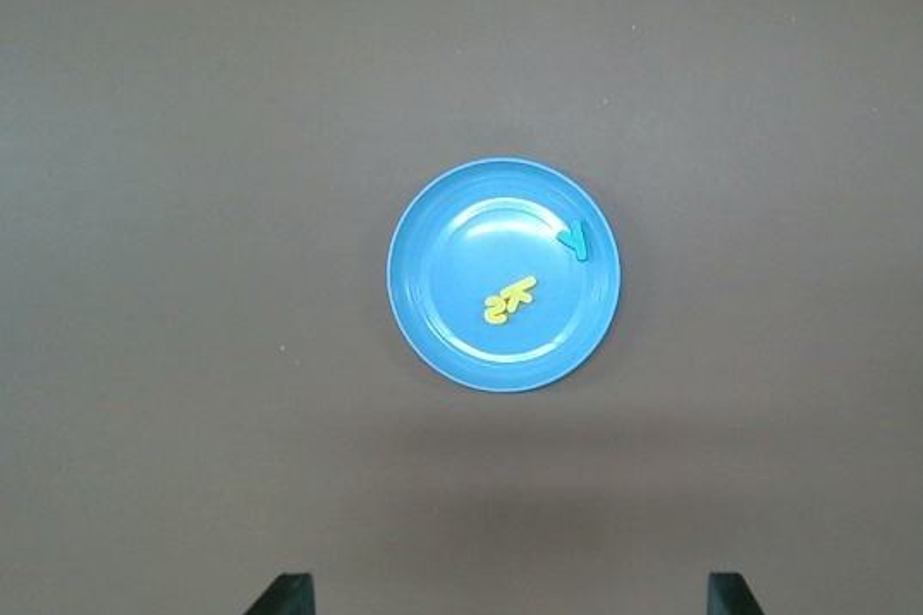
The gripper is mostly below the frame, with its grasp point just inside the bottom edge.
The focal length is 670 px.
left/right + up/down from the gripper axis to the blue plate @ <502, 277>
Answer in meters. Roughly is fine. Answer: To center the blue plate @ <502, 277> on the tool axis, the gripper moves 0.04 m left and 0.08 m up.
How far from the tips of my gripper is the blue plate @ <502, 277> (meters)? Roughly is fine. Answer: The blue plate @ <502, 277> sits 0.44 m from the gripper's fingertips.
